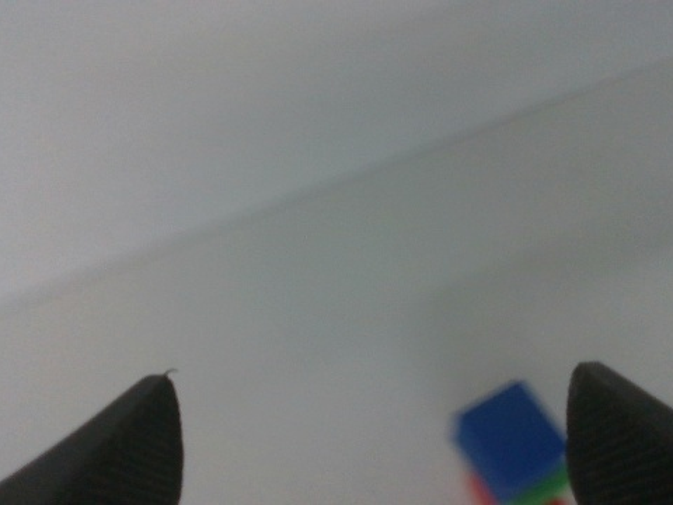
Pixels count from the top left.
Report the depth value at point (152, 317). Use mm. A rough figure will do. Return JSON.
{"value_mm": 618}

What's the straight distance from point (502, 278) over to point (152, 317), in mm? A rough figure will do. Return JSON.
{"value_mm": 337}

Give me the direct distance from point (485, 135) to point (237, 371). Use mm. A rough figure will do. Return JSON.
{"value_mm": 360}

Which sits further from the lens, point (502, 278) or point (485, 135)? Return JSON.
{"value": "point (485, 135)"}

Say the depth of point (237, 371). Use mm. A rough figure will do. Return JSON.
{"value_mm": 580}

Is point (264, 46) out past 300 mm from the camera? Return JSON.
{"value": true}

